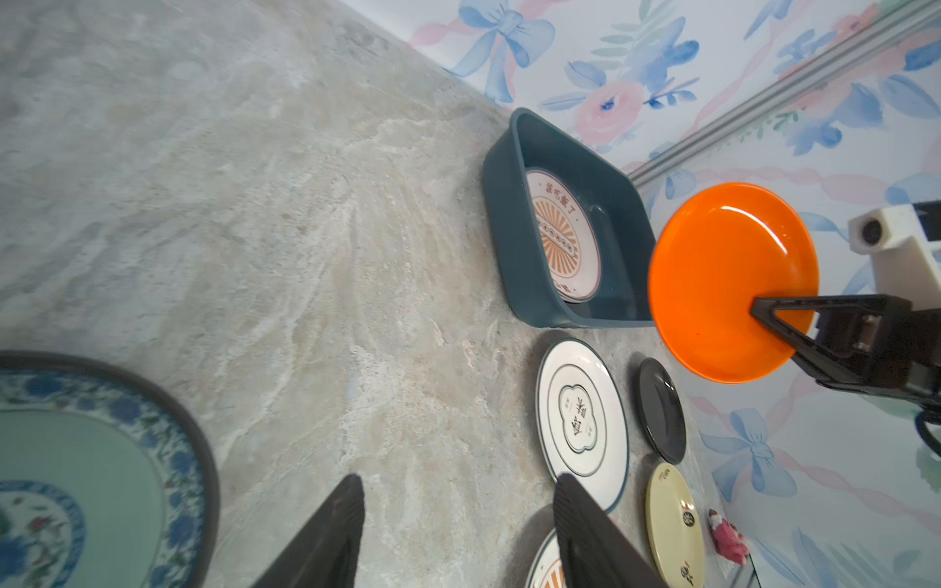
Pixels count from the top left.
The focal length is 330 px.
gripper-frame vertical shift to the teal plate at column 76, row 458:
down by 0.039 meters
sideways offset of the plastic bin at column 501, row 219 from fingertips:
right by 0.042 meters
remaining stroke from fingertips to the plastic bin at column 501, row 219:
0.301 meters
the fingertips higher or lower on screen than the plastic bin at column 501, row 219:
lower
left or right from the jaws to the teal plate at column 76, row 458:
left
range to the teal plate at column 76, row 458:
0.148 meters
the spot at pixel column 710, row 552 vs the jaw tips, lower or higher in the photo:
lower
